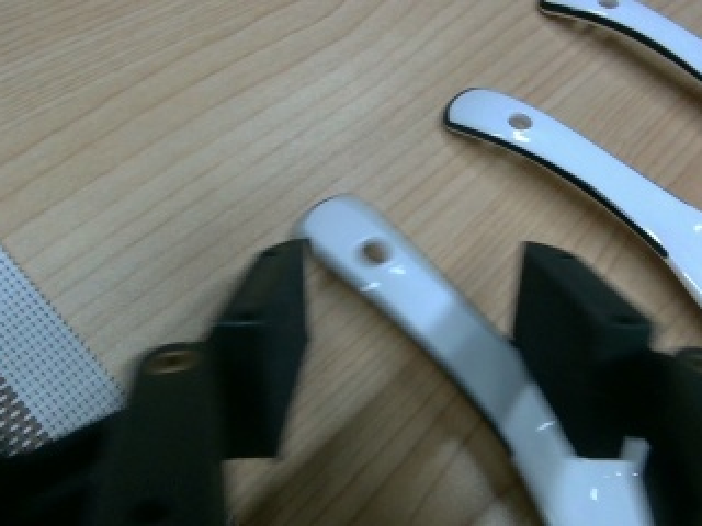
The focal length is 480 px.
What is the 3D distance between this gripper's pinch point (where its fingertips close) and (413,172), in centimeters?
3.6

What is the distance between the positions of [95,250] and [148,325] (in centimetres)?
2.2

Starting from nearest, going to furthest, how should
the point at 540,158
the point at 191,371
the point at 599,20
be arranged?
the point at 191,371 → the point at 540,158 → the point at 599,20

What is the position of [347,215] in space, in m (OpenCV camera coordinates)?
(-0.001, -0.011, 0.114)

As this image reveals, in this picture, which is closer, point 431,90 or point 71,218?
point 71,218

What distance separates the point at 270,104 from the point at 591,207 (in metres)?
0.094

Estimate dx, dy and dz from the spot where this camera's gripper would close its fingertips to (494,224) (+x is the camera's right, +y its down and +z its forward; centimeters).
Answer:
(2.5, -1.8, 1.3)

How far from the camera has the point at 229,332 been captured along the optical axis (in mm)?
69

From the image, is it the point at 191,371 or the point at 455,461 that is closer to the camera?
the point at 191,371

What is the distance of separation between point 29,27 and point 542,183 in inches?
5.70

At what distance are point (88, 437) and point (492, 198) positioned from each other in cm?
10.6

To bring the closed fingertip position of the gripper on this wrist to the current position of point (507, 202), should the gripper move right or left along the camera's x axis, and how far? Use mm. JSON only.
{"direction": "right", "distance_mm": 29}

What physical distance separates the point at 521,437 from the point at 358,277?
0.046 m

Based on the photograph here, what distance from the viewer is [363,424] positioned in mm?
104

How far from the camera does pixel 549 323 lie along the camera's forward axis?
0.267 ft

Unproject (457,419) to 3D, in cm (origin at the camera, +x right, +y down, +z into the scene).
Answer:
(2.4, 3.5, 10.7)

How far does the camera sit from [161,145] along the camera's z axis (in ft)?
0.397

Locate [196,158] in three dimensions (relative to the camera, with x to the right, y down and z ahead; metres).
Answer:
(-0.039, -0.026, 0.121)

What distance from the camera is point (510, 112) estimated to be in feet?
0.419

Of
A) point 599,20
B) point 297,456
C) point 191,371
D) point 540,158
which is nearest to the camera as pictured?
point 191,371

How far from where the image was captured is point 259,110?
0.128 m

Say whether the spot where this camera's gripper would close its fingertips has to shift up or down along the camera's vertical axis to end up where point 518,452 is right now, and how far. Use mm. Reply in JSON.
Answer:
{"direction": "down", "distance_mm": 29}

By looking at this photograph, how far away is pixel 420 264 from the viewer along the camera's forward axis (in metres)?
0.108

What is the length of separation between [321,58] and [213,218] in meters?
0.058

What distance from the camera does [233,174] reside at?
121 millimetres

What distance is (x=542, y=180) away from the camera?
0.133 meters

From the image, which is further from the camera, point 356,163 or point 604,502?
point 356,163
